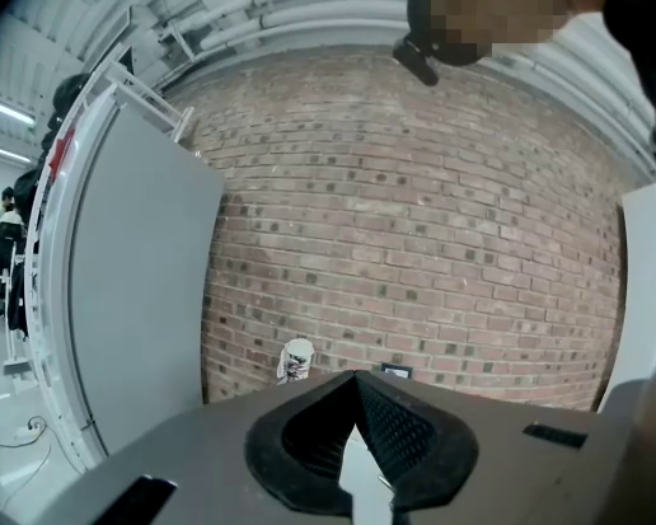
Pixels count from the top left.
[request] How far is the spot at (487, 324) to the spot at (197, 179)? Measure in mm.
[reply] ~1141 mm
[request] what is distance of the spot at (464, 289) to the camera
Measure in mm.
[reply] ~560 mm
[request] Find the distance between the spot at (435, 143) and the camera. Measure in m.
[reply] ~0.632 m
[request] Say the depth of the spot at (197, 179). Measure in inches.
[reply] ~23.3 in
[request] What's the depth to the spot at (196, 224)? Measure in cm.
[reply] ~62.7 cm
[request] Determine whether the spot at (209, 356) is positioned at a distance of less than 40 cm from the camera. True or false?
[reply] False
